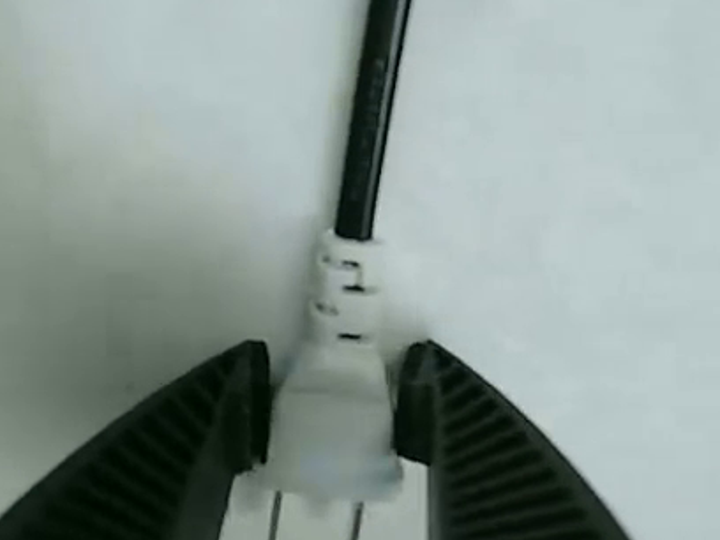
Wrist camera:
Depth to the spot at pixel (x=339, y=496), please. (Unit: cm) Round it. -> ~12 cm
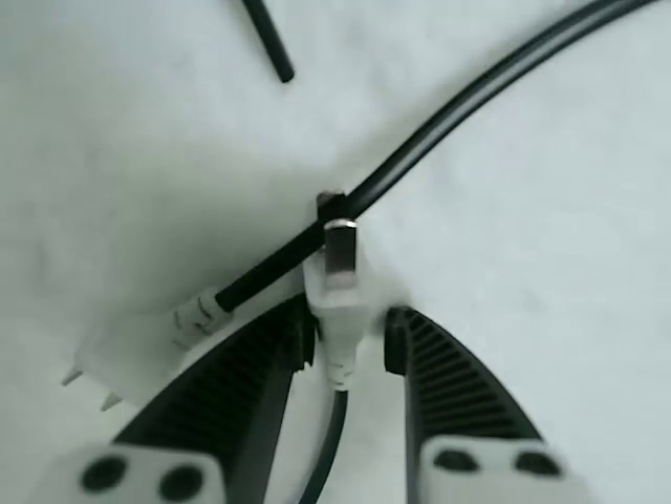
Depth to the white two-prong plug located at (x=336, y=289), please. (Unit: cm) Round it. -> ~11 cm
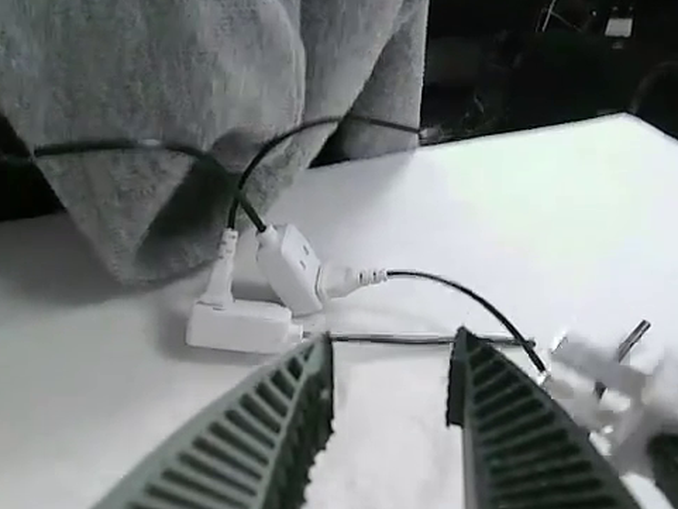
Depth to the spot at pixel (x=220, y=378), please. (Unit: cm) Round it. -> ~28 cm
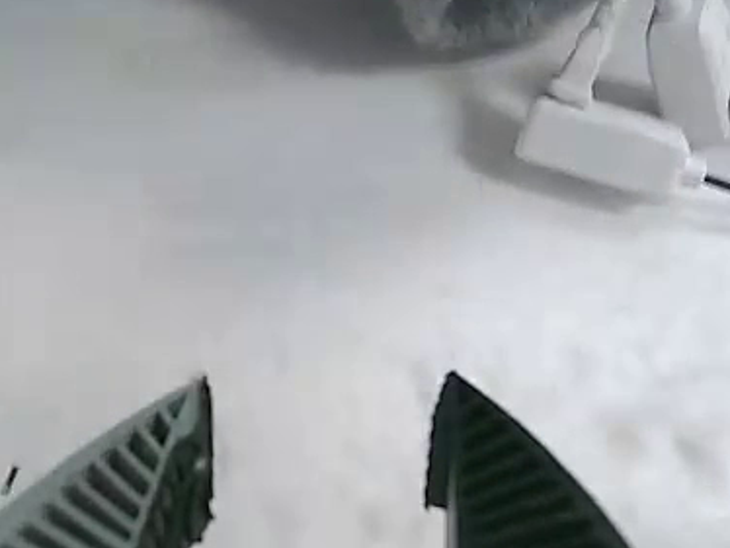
Depth to the spot at pixel (x=510, y=439), please. (Unit: cm) Round it. -> ~11 cm
